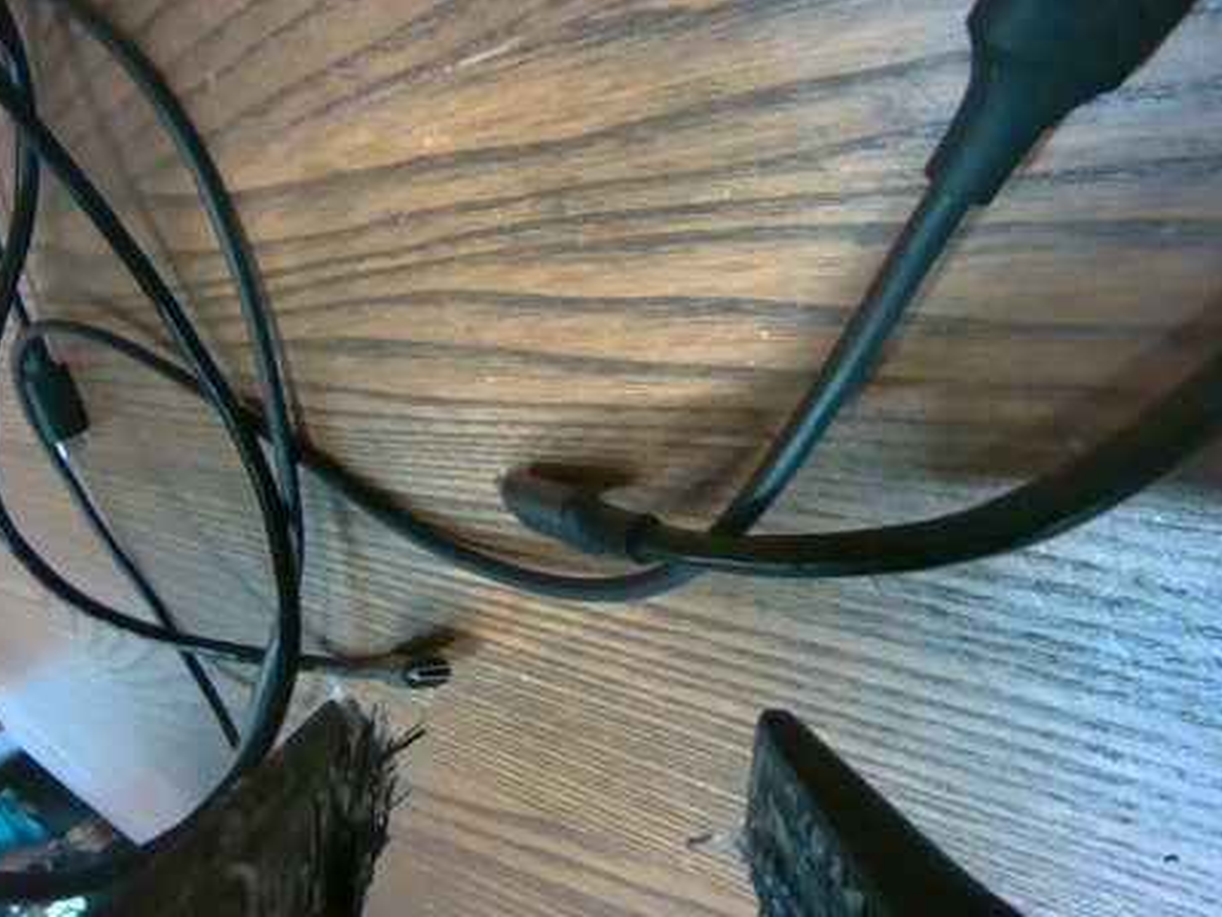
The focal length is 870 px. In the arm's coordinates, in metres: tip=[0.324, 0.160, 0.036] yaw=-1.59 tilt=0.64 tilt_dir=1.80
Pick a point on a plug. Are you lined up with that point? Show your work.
Plug: pixel (1073, 17)
Where the gripper would land if lowered straight down: (721, 578)
Error right in the image ~ 0.023 m
Error up in the image ~ 0.071 m
Image right, in the arm's axes = (cos(yaw), sin(yaw)) = (cos(-1.59), sin(-1.59)) = (-0.019, -1.000)
Image up, in the arm's axes = (-sin(yaw), cos(yaw)) = (1.000, -0.019)
Move = error right * image right + error up * image up = 0.023 * (-0.019, -1.000) + 0.071 * (1.000, -0.019) = (0.071, -0.024) m
Target = tip + move = (0.324, 0.160) + (0.071, -0.024) = (0.395, 0.136) m
Length of the move = sqrt(0.071**2 + (-0.024)**2) = 0.075 m
Lined up (within 0.02 m)? 0.075 >= 0.02, so no
